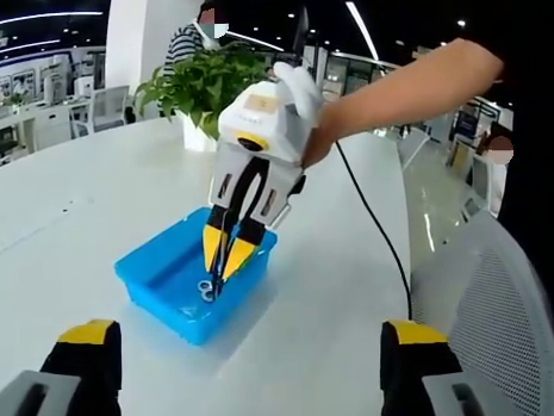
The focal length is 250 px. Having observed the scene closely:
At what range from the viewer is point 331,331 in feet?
0.853

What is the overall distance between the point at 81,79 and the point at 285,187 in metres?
3.481

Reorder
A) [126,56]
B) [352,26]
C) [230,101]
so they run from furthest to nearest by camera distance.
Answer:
[352,26] → [126,56] → [230,101]

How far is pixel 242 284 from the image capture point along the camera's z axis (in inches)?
10.57

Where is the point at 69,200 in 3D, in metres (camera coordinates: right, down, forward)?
(-0.424, -0.017, 0.389)

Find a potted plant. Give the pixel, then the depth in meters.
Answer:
[203,86], 0.547 meters

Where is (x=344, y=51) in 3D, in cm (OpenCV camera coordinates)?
(151.2, -325.3, 442.7)

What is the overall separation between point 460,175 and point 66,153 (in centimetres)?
553.8

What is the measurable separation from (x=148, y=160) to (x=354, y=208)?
54.9 centimetres

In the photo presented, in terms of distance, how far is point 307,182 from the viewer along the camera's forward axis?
0.627 m

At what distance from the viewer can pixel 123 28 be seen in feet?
7.255

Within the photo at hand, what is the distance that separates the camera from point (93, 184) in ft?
1.530

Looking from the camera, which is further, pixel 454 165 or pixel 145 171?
pixel 454 165

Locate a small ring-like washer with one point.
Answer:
(206,289)

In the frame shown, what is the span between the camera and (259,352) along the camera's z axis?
22.5cm

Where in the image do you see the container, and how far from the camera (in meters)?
[167, 275], 0.288 meters

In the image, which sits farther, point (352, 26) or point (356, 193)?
point (352, 26)

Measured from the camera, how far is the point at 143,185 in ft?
1.621

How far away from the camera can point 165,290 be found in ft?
0.881

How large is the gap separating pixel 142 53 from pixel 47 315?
3.202 meters
